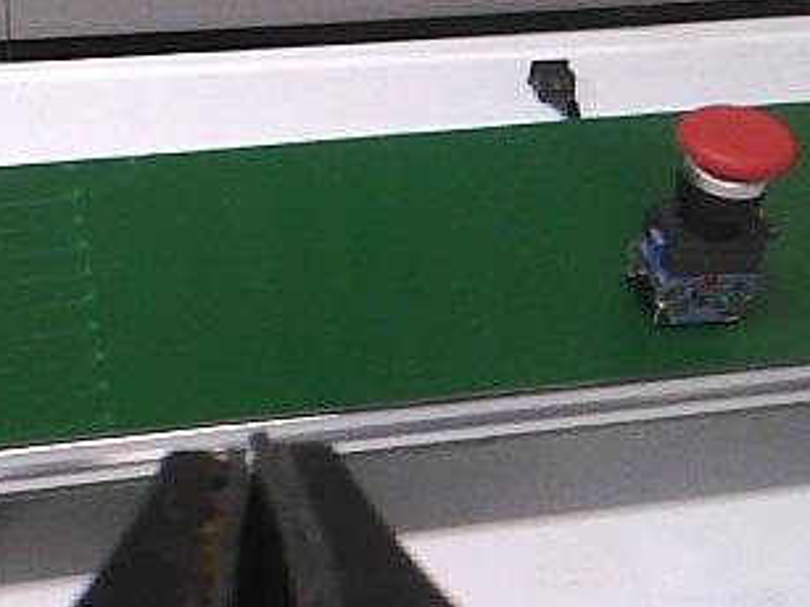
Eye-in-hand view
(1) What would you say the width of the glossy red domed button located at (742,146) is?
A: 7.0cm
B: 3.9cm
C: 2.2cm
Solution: B
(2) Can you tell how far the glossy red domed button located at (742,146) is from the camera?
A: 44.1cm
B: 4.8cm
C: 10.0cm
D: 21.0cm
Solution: A
